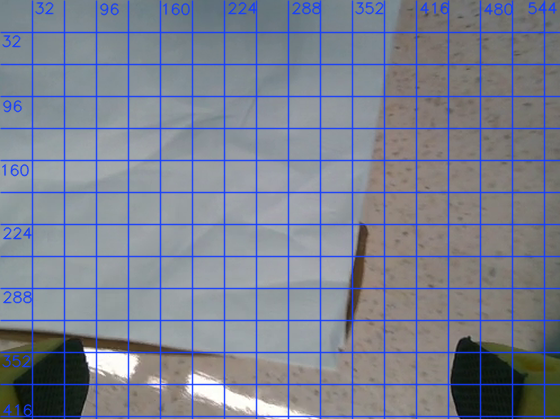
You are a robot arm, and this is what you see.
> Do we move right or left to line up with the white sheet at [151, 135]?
left
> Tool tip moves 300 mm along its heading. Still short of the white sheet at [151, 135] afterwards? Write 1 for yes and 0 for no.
0
